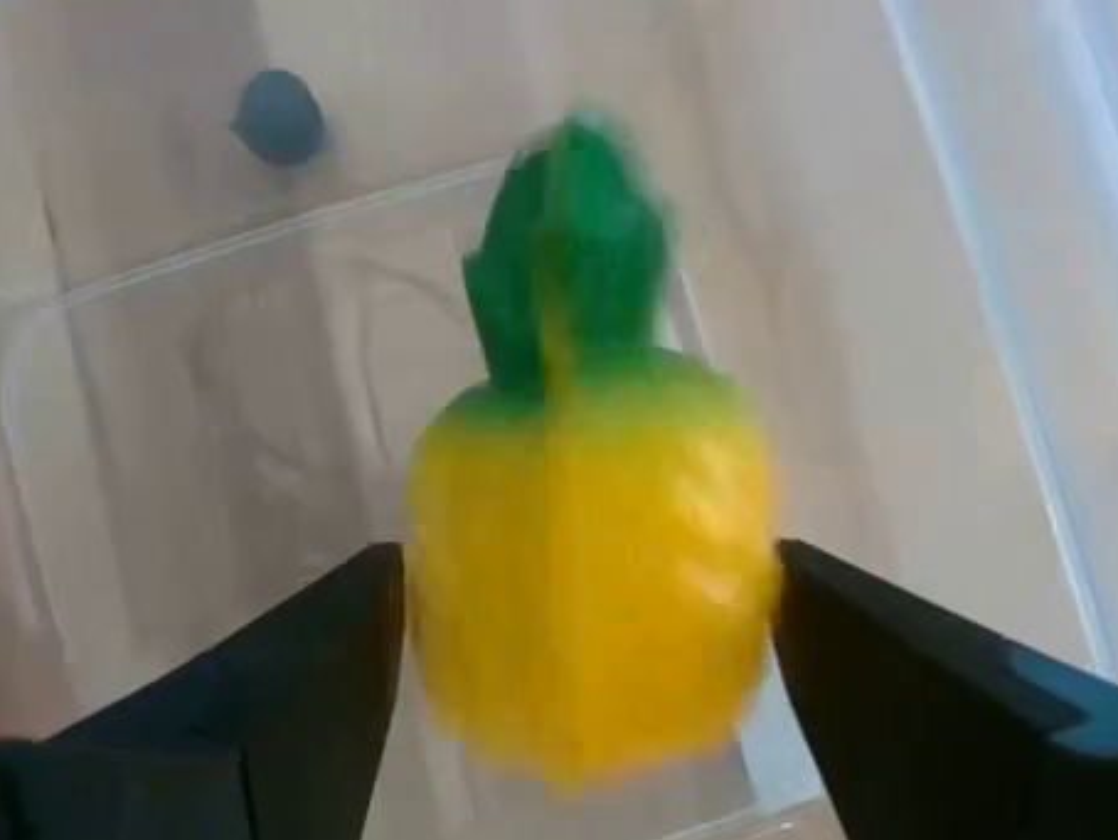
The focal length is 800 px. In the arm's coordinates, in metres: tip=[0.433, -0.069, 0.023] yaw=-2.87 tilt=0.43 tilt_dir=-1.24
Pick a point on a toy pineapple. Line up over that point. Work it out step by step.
Toy pineapple: at (589, 557)
Going straight down, the gripper lands at: (591, 577)
Gap right in the picture ≈ -0.002 m
Gap up in the picture ≈ 0.004 m
Picture right, in the arm's axes = (cos(yaw), sin(yaw)) = (cos(-2.87), sin(-2.87)) = (-0.963, -0.268)
Picture up, in the arm's axes = (-sin(yaw), cos(yaw)) = (0.268, -0.963)
Move = gap right × picture right + gap up × picture up = -0.002 × (-0.963, -0.268) + 0.004 × (0.268, -0.963) = (0.003, -0.003) m
New position = tip + move = (0.433, -0.069) + (0.003, -0.003) = (0.436, -0.072) m
Distance to move = √(0.003² + (-0.003)²) = 0.004 m
Lined up already (within 0.02 m)? 0.004 < 0.02, so yes
